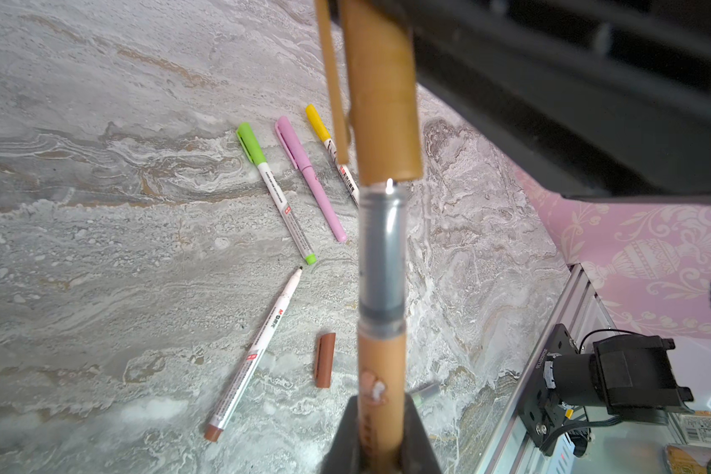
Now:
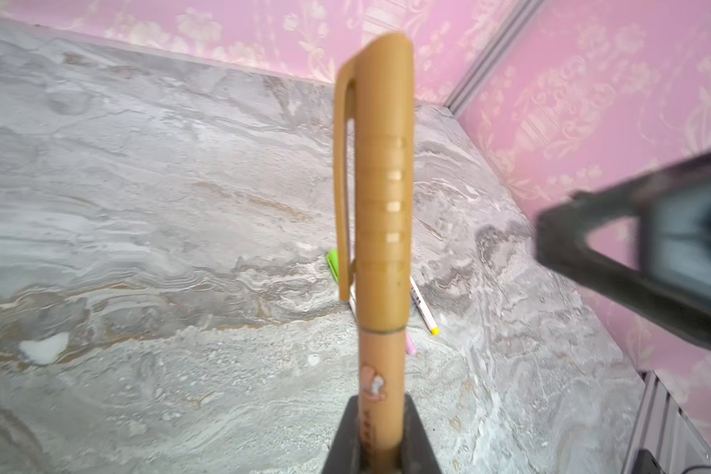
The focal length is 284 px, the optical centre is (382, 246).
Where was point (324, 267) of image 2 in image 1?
[233, 145]
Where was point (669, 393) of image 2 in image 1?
[589, 281]
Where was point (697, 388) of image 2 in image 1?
[613, 275]
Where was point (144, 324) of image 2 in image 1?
out of view
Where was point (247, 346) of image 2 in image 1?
[130, 226]
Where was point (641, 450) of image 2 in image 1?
[557, 324]
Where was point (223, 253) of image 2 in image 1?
[83, 115]
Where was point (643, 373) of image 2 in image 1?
[571, 265]
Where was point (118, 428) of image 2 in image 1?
out of view
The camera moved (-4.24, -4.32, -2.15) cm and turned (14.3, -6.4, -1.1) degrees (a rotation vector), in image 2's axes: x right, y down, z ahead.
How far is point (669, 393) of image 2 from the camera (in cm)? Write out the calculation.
In image 1: (589, 281)
Lens distortion: small, but non-square pixels can throw off triangulation
Depth by eye ≈ 56.0 cm
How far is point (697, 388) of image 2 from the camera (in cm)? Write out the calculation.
In image 1: (613, 275)
Lens distortion: small, but non-square pixels can throw off triangulation
Depth by eye ≈ 53.6 cm
